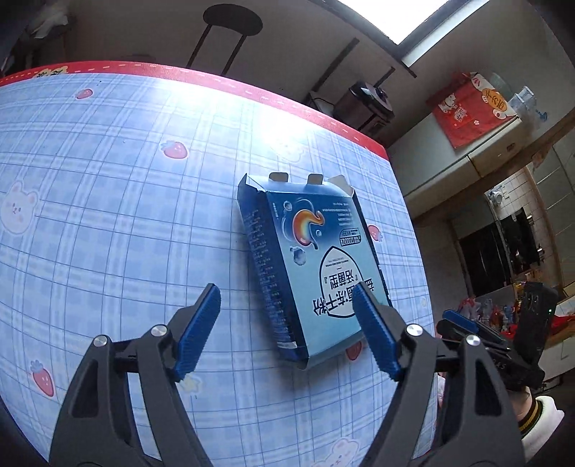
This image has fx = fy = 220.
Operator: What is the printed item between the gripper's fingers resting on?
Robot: It is resting on a table covered with a checked cloth.
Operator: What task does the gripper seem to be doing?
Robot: Reaching to pick up an item
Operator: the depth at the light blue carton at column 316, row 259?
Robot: about 174 mm
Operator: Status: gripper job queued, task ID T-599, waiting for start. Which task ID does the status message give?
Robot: T-599
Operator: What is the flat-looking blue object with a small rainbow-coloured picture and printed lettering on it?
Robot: It looks like a light blue cardboard box or carton with printing on it.
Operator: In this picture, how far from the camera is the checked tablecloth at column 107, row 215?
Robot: about 135 mm
